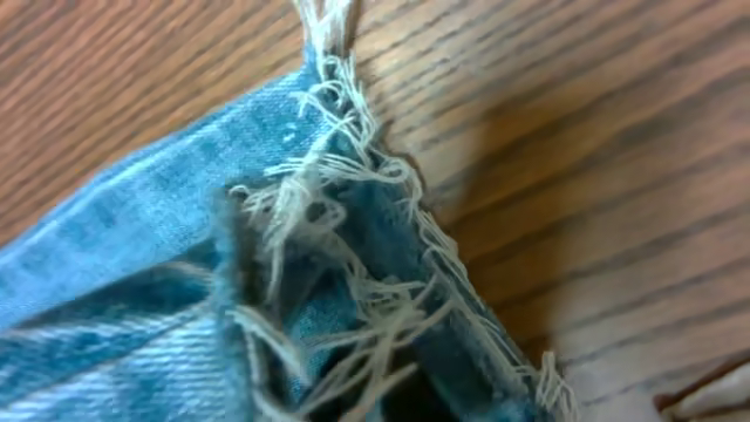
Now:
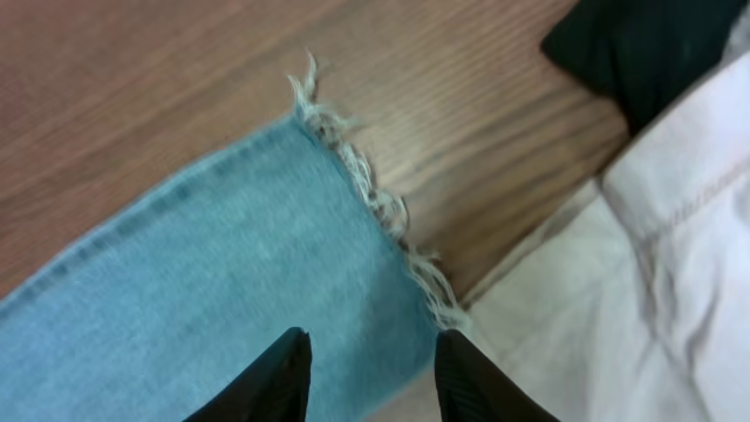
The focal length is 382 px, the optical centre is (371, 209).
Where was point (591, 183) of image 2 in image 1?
out of view
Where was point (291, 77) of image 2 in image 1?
out of view
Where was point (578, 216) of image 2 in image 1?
out of view
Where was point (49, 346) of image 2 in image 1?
out of view
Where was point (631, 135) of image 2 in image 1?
out of view
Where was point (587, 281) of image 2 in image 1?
out of view
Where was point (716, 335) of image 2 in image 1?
out of view
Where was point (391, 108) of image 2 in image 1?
out of view
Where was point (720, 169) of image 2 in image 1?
out of view
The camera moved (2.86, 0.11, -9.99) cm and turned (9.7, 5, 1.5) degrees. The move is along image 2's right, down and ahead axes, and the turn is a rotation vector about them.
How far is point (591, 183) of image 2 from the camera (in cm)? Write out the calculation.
Same point in image 1: out of view, so can't triangulate
Depth by eye ≈ 16.6 cm
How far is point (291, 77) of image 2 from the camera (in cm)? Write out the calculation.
Same point in image 1: out of view, so can't triangulate
Depth by eye ≈ 18.6 cm
